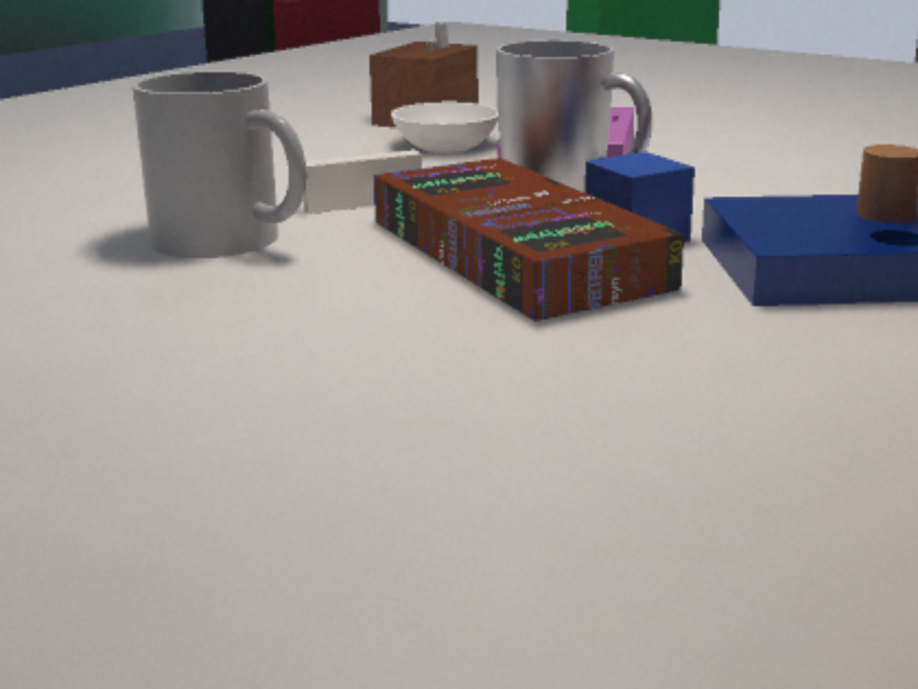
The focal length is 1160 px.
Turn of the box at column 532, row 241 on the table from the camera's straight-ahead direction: 27 degrees
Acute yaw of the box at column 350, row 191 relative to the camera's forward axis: 67 degrees
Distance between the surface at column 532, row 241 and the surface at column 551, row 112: 179 mm
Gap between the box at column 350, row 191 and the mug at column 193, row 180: 32 mm
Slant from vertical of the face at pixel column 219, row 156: 0 degrees
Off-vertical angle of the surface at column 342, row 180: 0 degrees
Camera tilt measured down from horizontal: 23 degrees
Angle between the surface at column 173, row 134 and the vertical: 0 degrees
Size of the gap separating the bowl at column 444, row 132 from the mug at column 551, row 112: 72 mm
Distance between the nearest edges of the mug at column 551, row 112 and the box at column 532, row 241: 12 mm
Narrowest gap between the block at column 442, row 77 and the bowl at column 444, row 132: 16 mm
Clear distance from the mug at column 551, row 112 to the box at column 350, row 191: 55 mm
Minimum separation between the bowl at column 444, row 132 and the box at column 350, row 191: 102 mm
